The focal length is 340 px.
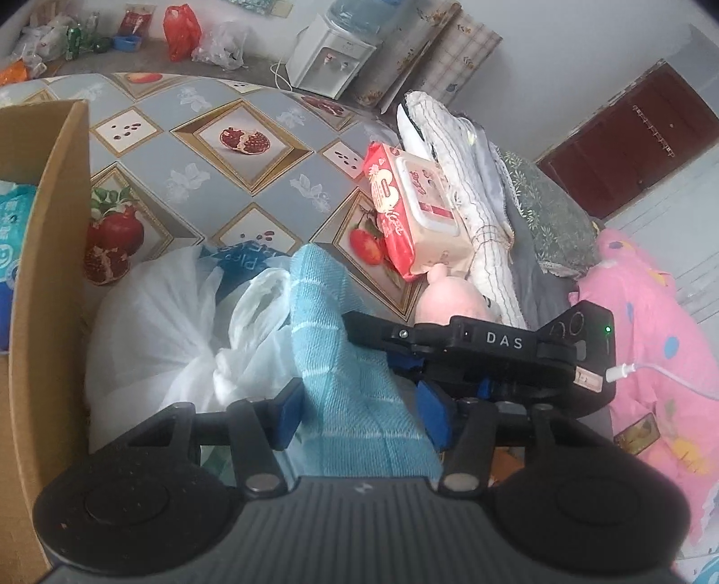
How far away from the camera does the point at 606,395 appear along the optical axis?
0.556 ft

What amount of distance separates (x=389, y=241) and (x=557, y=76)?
7.973 feet

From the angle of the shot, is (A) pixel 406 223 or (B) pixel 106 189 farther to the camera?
(A) pixel 406 223

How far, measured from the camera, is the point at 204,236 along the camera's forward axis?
0.888 ft

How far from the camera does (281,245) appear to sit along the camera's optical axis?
313 millimetres

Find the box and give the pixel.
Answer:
(45, 269)

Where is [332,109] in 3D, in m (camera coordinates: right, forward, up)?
(-0.050, 0.482, 0.314)

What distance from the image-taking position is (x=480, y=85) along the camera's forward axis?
5.677 ft

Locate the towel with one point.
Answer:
(341, 359)

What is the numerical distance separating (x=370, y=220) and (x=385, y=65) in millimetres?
1519

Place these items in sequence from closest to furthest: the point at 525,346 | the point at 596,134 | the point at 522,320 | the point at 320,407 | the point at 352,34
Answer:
the point at 320,407 → the point at 525,346 → the point at 522,320 → the point at 352,34 → the point at 596,134

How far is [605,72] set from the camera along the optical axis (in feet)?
5.353

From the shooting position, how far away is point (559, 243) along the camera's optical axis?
61.7 cm

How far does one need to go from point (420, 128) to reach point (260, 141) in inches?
10.58

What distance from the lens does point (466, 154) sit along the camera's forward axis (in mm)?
496

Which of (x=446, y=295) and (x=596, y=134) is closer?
(x=446, y=295)

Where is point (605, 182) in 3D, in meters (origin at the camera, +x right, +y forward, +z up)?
(1.997, 2.121, 0.993)

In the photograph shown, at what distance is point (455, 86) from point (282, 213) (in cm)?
173.4

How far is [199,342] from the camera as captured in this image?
163mm

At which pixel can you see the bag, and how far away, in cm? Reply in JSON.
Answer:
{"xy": [179, 324], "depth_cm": 16.4}
